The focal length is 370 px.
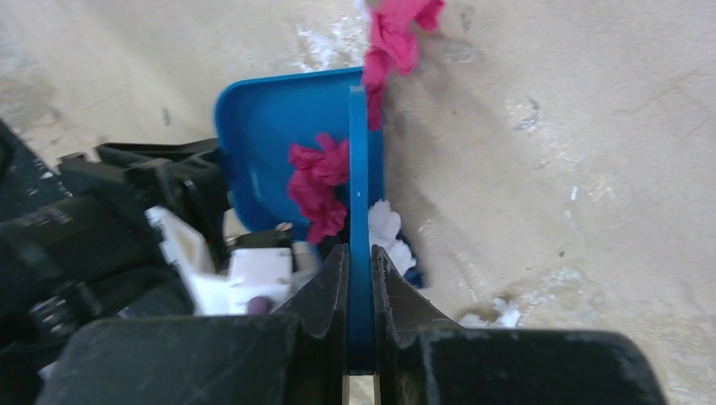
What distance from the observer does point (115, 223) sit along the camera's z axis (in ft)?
0.518

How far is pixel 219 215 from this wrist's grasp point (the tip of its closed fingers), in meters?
0.072

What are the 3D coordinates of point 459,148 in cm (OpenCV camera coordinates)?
(6.2, -3.9, 23.8)

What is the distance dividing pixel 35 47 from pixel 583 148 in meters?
0.435

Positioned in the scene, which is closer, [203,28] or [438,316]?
[438,316]

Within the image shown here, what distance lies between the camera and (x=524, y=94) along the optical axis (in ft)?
0.716

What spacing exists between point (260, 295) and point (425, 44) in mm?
183

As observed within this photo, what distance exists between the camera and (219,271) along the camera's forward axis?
5.32 inches

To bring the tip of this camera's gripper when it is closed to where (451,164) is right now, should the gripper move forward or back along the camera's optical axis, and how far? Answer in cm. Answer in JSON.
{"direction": "forward", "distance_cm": 9.5}

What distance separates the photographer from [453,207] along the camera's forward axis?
0.252 m

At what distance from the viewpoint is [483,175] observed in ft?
0.786

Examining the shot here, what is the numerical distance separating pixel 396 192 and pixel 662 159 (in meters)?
0.159

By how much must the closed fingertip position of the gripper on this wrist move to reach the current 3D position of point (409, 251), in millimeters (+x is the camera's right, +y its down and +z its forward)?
(35, 6, 120)

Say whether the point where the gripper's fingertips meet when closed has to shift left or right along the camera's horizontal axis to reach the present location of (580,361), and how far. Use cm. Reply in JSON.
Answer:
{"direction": "right", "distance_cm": 2.1}

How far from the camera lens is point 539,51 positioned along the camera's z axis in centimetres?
20.9

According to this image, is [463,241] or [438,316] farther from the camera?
[463,241]

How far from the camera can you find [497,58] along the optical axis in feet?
0.710

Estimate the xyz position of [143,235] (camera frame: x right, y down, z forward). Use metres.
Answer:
(-0.098, 0.012, 0.161)

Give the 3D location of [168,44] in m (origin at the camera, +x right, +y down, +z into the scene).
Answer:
(-0.148, -0.123, 0.273)

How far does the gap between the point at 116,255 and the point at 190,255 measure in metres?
0.041

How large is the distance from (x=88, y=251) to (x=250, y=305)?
3.39 inches

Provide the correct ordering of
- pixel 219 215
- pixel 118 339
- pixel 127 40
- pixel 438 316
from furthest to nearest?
pixel 127 40 → pixel 219 215 → pixel 438 316 → pixel 118 339

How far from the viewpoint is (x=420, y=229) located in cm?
26.4

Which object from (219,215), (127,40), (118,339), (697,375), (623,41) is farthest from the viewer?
(127,40)

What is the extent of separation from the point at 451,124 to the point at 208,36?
0.184m

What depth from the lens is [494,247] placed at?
0.252m

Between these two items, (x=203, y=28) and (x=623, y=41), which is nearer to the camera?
(x=623, y=41)
